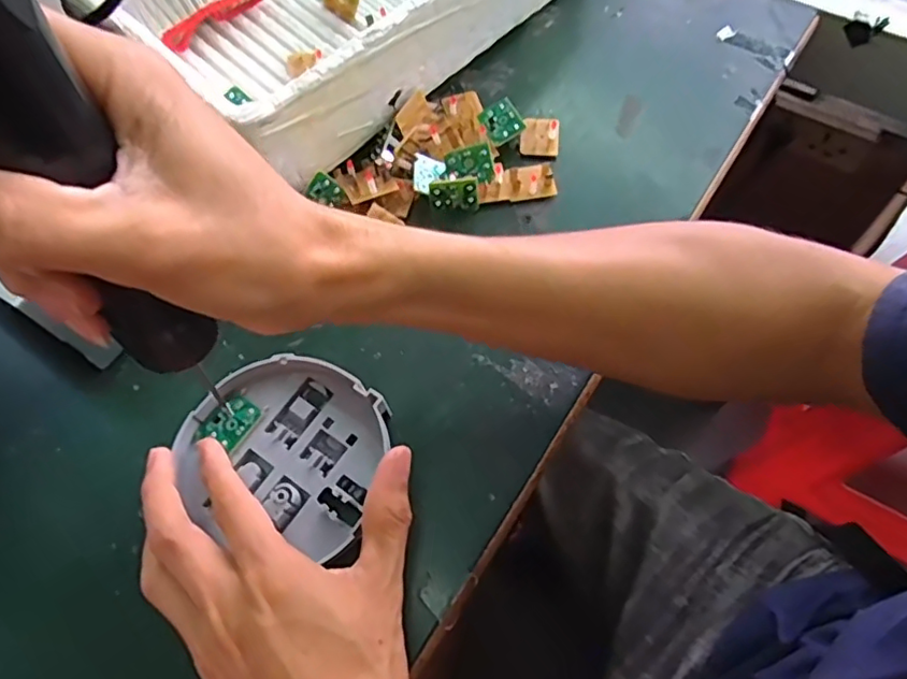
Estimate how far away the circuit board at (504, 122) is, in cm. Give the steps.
Edges: (491, 104), (513, 139)
Real size ≈ 2.7 cm
Size in the image = sqrt((513 - 491)^2 + (139 - 104)^2) = 41 px
Focal length ≈ 620 px
Depth = focal length * real size / size in the image = 620 * 2.7 / 41 = 40.8 cm
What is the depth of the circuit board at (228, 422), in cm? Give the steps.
Edges: (239, 394), (199, 439)
Real size ≈ 3.0 cm
Size in the image = sqrt((239 - 199)^2 + (439 - 394)^2) = 60 px
Depth = focal length * real size / size in the image = 620 * 3.0 / 60 = 31.0 cm
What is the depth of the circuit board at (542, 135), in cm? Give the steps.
Edges: (540, 118), (540, 157)
Real size ≈ 2.6 cm
Size in the image = 157 - 118 = 39 px
Depth = focal length * real size / size in the image = 620 * 2.6 / 39 = 41.3 cm
